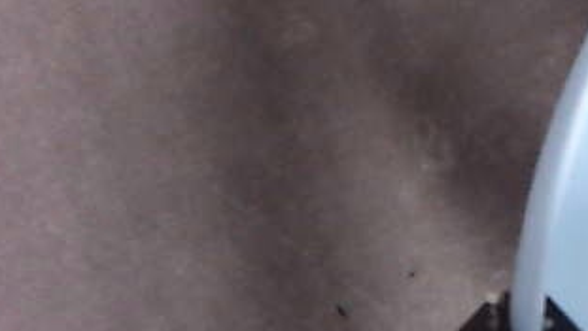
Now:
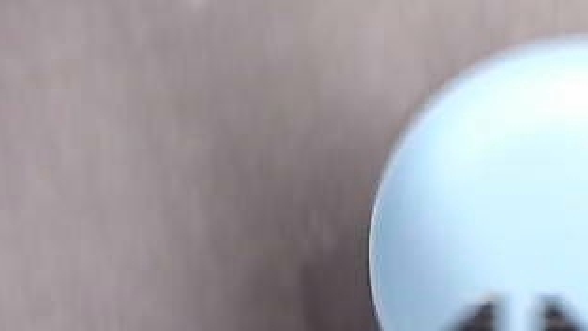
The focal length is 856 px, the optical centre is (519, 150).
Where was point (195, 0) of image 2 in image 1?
out of view
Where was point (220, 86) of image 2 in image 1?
out of view
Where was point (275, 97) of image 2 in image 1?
out of view
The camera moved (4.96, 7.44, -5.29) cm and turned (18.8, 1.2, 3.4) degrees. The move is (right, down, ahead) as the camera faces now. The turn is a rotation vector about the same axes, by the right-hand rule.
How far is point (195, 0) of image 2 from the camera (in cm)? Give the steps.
Match in image 1: out of view, so can't triangulate
Estimated depth ≈ 42.8 cm
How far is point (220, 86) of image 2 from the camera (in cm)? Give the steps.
Match in image 1: out of view, so can't triangulate
Estimated depth ≈ 40.2 cm
